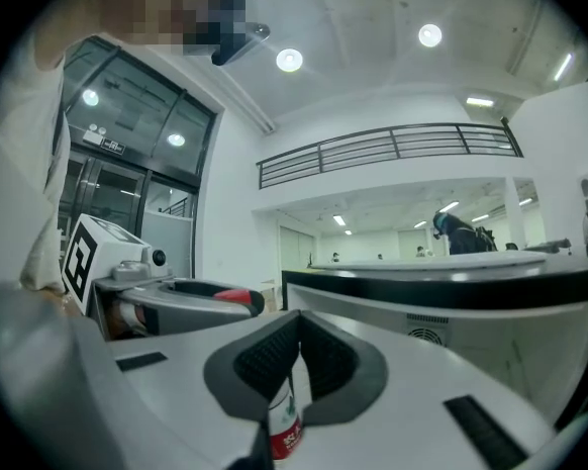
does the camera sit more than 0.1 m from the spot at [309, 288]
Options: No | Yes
Yes

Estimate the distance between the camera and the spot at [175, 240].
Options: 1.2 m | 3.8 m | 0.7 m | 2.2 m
2.2 m

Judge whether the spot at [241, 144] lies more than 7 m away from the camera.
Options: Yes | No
No

